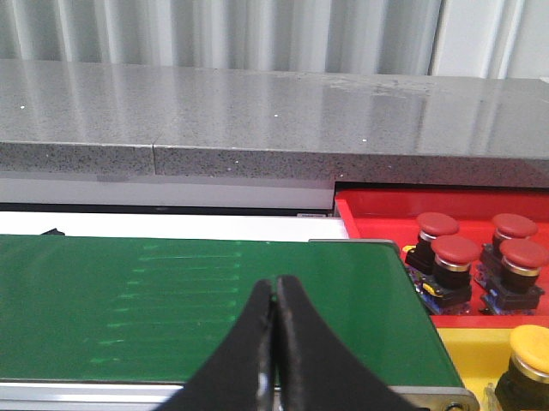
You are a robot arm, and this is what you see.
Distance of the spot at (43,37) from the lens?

That's 93.3 centimeters.

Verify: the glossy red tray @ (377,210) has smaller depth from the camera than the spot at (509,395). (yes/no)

no

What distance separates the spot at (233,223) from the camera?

That's 52.8 centimeters.

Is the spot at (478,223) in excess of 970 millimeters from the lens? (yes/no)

no

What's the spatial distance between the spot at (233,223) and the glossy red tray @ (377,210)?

That's roughly 18.5 centimeters.

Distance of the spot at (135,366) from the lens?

The depth is 23.9 centimeters.

